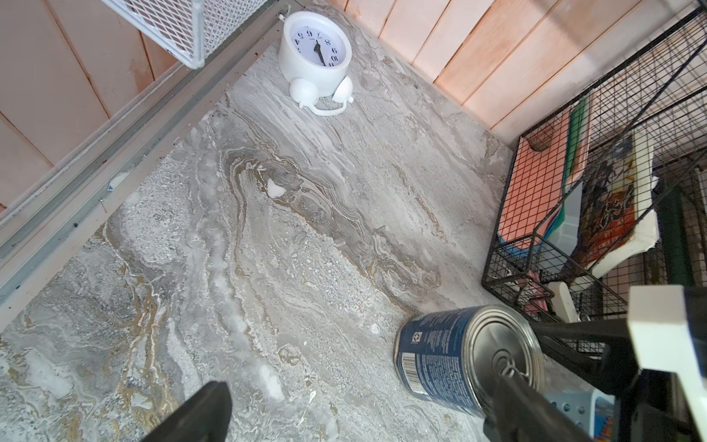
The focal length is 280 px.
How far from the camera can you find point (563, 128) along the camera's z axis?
1.340 ft

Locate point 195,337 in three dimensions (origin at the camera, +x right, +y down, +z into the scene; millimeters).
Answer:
(-134, 93, 244)

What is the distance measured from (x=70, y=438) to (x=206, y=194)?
0.638 feet

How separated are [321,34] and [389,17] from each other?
0.15 meters

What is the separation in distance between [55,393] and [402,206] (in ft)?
1.14

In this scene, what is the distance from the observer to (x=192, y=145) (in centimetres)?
29.6

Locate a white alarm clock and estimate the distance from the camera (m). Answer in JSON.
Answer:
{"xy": [316, 49], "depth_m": 0.358}

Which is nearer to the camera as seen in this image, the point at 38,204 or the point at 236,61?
the point at 38,204

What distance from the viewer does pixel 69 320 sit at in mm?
219

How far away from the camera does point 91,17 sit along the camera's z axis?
0.25 meters

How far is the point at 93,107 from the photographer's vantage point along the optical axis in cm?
29.1

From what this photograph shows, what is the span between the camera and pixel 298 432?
246 mm

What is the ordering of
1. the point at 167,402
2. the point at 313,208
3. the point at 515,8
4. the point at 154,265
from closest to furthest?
the point at 167,402 → the point at 154,265 → the point at 313,208 → the point at 515,8

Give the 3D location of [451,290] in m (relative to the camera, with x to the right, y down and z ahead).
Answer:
(0.126, 0.084, 0.353)

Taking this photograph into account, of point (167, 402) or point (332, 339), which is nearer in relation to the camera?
point (167, 402)

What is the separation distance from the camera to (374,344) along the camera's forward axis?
0.30 meters

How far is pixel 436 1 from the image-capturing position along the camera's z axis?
41.8 cm

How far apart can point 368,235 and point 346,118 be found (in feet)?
0.51
